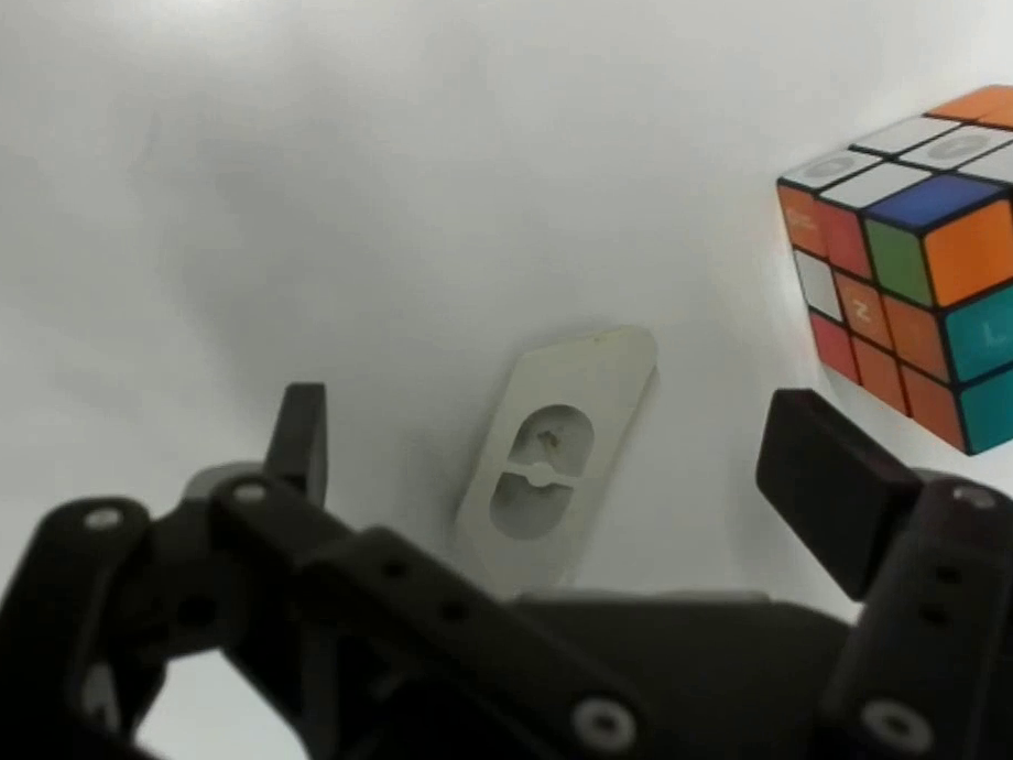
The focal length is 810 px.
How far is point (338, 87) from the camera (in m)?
0.20
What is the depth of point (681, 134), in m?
0.20
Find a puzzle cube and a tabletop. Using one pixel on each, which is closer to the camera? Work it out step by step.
Puzzle cube: pixel (971, 259), depth ≈ 16.0 cm
Tabletop: pixel (391, 208), depth ≈ 20.6 cm
Compare the depths: 16.0 < 20.6
Closer to the camera: puzzle cube
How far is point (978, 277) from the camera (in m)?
0.16
